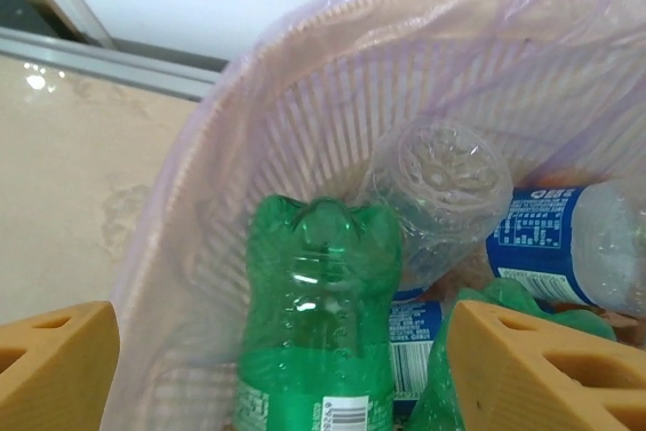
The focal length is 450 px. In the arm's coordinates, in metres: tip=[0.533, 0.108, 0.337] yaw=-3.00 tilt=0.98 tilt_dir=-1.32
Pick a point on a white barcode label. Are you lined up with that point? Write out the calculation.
White barcode label: at (344, 413)
Spot straight below the gripper: (315, 355)
Error right in the picture ≈ 0.009 m
Error up in the picture ≈ -0.016 m
Picture right, in the arm's axes = (cos(yaw), sin(yaw)) = (cos(-3.00), sin(-3.00)) = (-0.990, -0.141)
Picture up, in the arm's axes = (-sin(yaw), cos(yaw)) = (0.141, -0.990)
Move = error right · picture right + error up · picture up = 0.009 · (-0.990, -0.141) + (-0.016) · (0.141, -0.990) = (-0.011, 0.015) m
New position = tip + move = (0.533, 0.108) + (-0.011, 0.015) = (0.522, 0.123) m
Length of the move = √((-0.011)² + 0.015²) = 0.019 m
Lined up (within 0.02 m)? 0.019 < 0.02, so yes
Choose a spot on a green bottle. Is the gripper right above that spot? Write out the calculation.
Green bottle: at (324, 258)
Spot straight below the gripper: (315, 355)
Error right in the picture ≈ 0.005 m
Error up in the picture ≈ 0.032 m
Picture right, in the arm's axes = (cos(yaw), sin(yaw)) = (cos(-3.00), sin(-3.00)) = (-0.990, -0.141)
Picture up, in the arm's axes = (-sin(yaw), cos(yaw)) = (0.141, -0.990)
Move = error right · picture right + error up · picture up = 0.005 · (-0.990, -0.141) + 0.032 · (0.141, -0.990) = (0.000, -0.032) m
New position = tip + move = (0.533, 0.108) + (0.000, -0.032) = (0.533, 0.076) m
Length of the move = √(0.000² + (-0.032)²) = 0.032 m
Lined up (within 0.02 m)? 0.032 ≥ 0.02, so no
